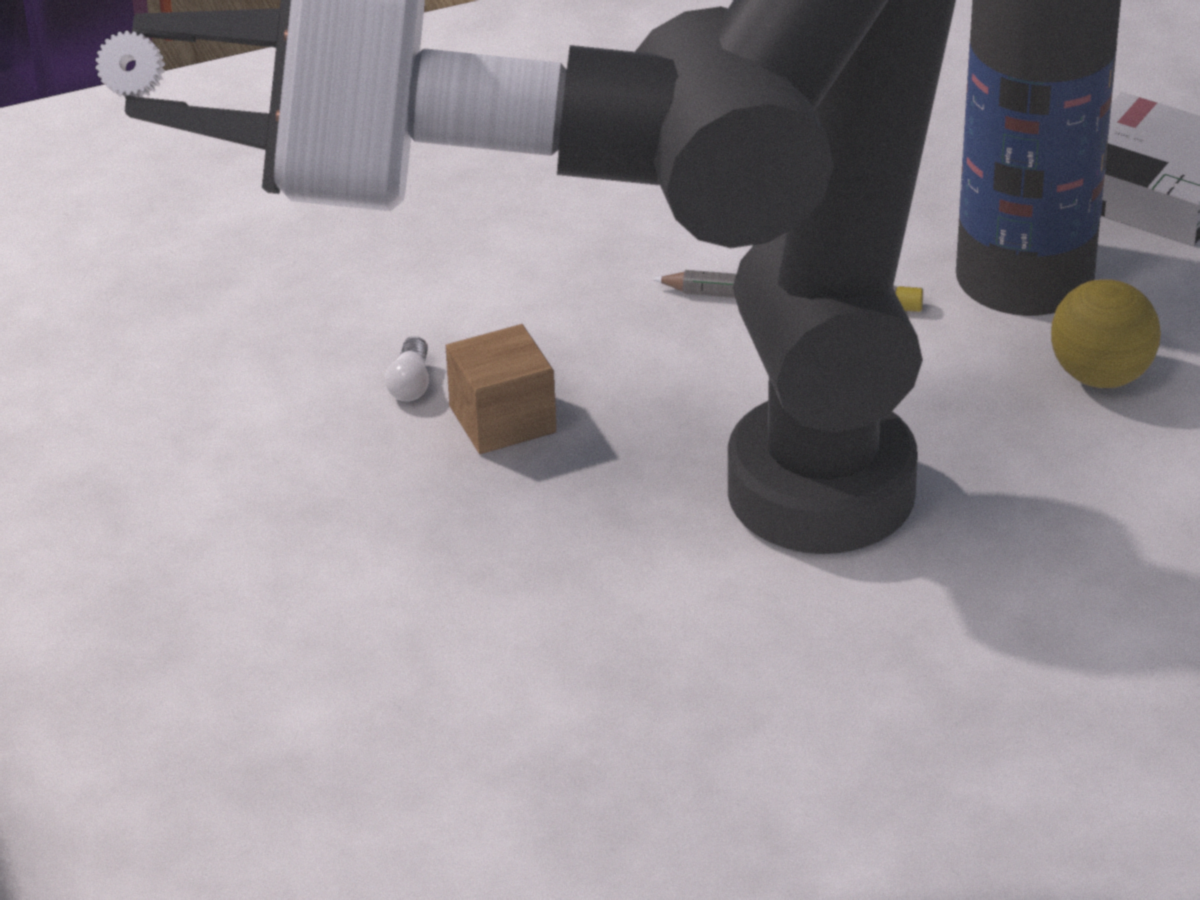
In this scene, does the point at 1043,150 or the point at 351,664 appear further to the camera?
the point at 1043,150

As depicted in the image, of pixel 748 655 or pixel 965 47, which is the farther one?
pixel 965 47

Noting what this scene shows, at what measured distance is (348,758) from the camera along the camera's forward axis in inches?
59.24

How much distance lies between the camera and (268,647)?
1.56 metres

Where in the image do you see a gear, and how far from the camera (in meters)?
(124,53), 1.377 meters

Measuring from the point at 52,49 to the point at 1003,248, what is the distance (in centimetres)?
170.5

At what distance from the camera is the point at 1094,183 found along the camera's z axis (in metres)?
1.71

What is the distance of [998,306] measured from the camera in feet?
5.75

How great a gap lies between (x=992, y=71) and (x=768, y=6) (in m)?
0.32

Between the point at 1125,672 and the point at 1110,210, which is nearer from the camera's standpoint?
the point at 1125,672

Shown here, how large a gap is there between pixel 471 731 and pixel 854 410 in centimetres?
23.9

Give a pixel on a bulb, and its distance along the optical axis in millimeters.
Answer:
(409, 371), 1691 millimeters

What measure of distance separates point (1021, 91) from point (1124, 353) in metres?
0.14

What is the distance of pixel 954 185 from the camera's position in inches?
72.66

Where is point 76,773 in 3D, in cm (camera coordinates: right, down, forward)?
(-24.2, 15.0, 150.1)

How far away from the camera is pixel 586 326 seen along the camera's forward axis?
5.748ft

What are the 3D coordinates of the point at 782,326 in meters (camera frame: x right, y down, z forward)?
(0.086, -0.058, 1.534)

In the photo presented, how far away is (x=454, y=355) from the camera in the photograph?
166.5 centimetres

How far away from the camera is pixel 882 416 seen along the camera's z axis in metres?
1.56
